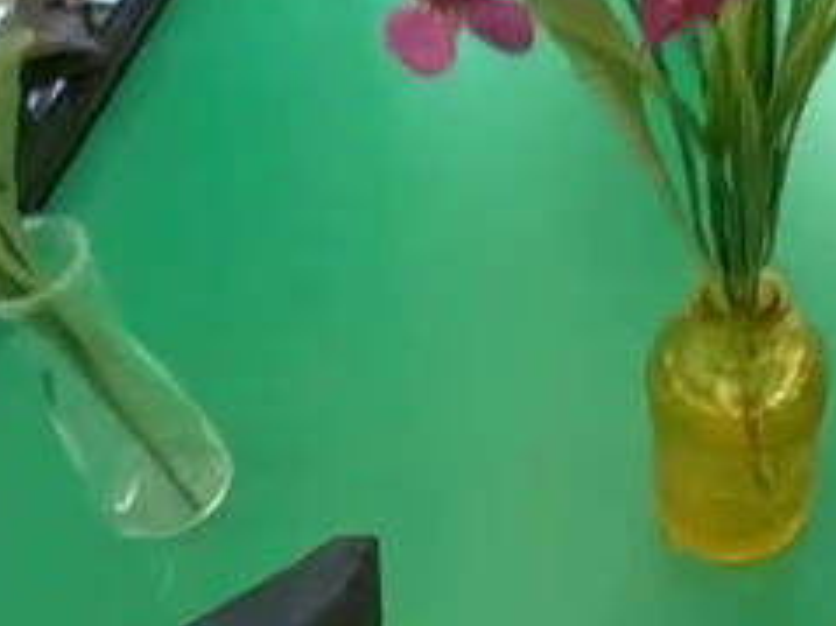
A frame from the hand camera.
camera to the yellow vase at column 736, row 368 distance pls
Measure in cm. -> Maybe 37.2 centimeters.
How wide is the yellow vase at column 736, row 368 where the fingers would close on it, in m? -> About 0.058 meters, judging by the image.
